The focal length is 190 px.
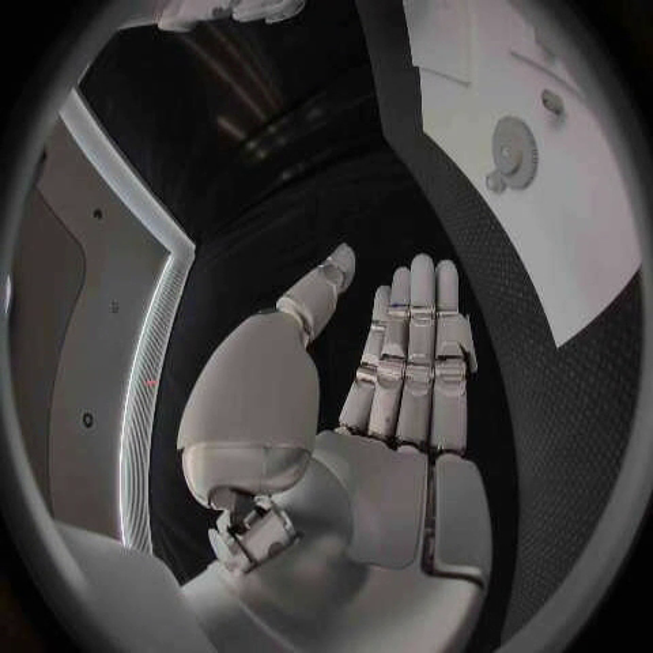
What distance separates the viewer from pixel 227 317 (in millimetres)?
860

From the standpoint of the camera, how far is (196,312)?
3.483ft

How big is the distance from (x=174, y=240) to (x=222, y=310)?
1093mm

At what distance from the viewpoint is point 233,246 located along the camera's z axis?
3.538 ft

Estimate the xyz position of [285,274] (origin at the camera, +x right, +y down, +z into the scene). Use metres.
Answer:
(-0.189, -0.181, 0.761)

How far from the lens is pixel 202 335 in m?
0.941

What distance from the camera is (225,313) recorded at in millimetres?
884

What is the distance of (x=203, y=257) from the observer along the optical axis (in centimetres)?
130.0

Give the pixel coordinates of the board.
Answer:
(572, 231)

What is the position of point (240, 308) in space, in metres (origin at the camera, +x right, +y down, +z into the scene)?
(-0.432, -0.074, 0.833)

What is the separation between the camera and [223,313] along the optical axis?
0.890 m

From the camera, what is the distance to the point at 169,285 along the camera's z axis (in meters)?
1.239
